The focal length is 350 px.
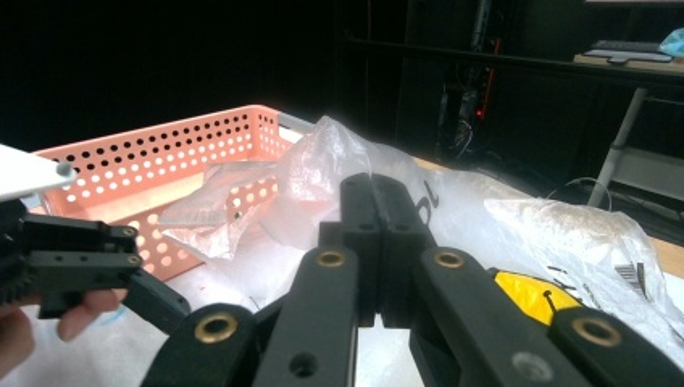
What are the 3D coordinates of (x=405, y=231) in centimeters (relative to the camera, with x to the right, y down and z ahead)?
(1.4, 0.9, 7.9)

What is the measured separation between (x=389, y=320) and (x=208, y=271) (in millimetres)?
288

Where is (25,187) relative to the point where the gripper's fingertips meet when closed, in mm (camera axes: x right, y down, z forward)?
(-133, -9, 25)

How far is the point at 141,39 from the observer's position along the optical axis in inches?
37.67

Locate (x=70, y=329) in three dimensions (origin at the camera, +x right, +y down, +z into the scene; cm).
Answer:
(-14.6, 7.4, 18.8)

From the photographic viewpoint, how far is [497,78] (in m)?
1.805

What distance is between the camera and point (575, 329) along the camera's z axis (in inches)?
2.17

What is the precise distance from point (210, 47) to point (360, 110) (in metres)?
0.694

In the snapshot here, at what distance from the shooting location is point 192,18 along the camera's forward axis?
3.462ft

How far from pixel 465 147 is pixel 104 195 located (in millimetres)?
1787

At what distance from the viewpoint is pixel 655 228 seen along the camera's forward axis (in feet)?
4.841

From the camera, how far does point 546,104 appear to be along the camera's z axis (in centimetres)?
159.3

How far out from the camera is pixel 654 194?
134.5 cm

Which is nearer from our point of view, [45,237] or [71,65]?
[45,237]

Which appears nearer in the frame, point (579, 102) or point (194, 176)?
point (194, 176)

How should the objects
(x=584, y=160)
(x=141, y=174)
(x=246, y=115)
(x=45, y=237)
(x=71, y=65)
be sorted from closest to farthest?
(x=45, y=237)
(x=141, y=174)
(x=246, y=115)
(x=71, y=65)
(x=584, y=160)

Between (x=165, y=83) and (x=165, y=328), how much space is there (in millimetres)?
1018

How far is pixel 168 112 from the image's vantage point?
41.76 inches

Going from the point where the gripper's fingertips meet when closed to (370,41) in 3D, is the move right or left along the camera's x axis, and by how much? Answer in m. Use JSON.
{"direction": "right", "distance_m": 0.101}

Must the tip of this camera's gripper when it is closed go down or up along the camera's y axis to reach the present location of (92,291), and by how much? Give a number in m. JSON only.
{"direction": "down", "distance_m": 0.046}

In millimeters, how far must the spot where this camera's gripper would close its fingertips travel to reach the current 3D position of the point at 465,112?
1947

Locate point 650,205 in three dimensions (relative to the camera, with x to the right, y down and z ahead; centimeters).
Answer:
(136.9, 5.5, 154.1)

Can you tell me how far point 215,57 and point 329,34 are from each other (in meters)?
0.517

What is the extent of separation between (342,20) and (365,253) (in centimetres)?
149.9

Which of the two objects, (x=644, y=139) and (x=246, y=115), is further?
(x=644, y=139)

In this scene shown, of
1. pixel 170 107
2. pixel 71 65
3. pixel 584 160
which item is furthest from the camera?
pixel 584 160

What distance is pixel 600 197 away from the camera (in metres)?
1.417
